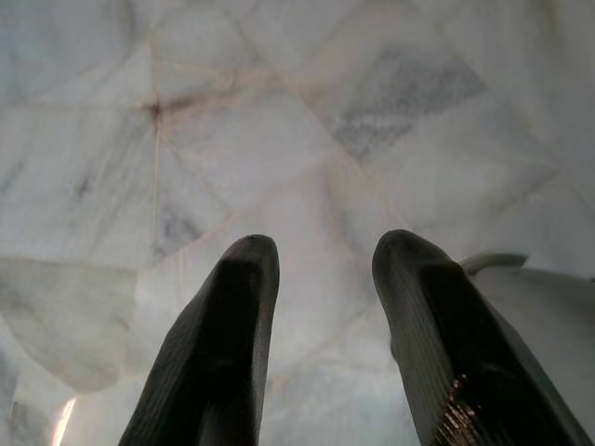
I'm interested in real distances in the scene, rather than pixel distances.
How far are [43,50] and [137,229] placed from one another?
47.6cm

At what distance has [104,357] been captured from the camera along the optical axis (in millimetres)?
777

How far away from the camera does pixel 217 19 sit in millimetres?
783

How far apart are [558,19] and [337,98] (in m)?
0.505

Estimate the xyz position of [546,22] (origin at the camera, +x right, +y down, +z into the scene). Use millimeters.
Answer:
(504, -409, 774)

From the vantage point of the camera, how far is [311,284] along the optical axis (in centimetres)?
69.8

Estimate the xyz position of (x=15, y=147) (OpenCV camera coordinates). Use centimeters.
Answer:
(-63.9, -16.7, 84.4)

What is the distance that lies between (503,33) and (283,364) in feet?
2.529

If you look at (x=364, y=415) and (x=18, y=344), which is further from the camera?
(x=18, y=344)

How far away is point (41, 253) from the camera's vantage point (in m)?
0.819

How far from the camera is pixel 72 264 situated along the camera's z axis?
801mm

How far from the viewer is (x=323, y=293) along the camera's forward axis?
69.4cm

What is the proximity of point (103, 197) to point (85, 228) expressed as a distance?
7.8cm

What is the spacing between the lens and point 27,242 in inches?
32.55

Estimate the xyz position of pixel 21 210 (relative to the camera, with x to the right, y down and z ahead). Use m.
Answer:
(-0.617, -0.025, 0.833)

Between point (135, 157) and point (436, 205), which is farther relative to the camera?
point (135, 157)

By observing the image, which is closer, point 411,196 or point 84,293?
point 411,196

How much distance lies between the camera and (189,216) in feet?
2.448

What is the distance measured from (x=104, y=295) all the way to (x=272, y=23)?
0.654 meters

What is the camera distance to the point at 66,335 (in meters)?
0.796

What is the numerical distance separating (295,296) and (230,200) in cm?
22.2
